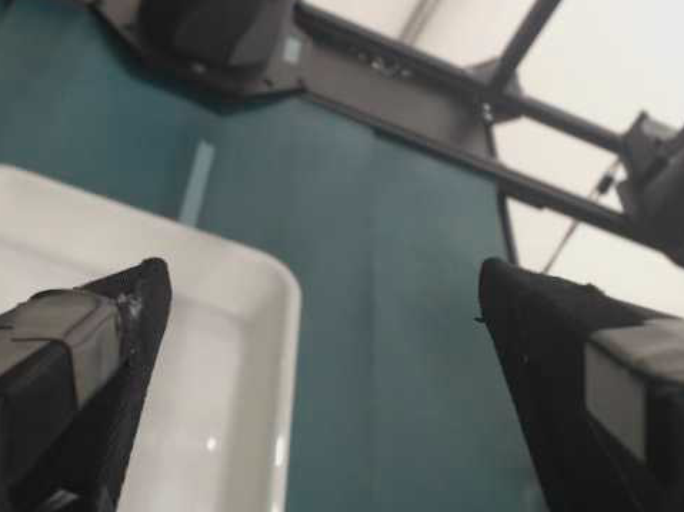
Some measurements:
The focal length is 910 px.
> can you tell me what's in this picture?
a slightly blurry view past two dark gripper fingers shows a white tray on a teal surface, with a dark frame and equipment behind it.
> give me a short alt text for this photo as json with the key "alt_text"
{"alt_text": "open gripper above a teal surface with a white tray on the left"}
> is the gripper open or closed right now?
it's open
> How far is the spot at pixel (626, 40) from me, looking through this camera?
About 120.6 cm.
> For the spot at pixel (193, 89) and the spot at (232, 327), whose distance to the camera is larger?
The spot at pixel (193, 89), it's more distant.
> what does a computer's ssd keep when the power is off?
its stored files and data
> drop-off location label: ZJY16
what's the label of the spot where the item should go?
the item should go to ZJY16.
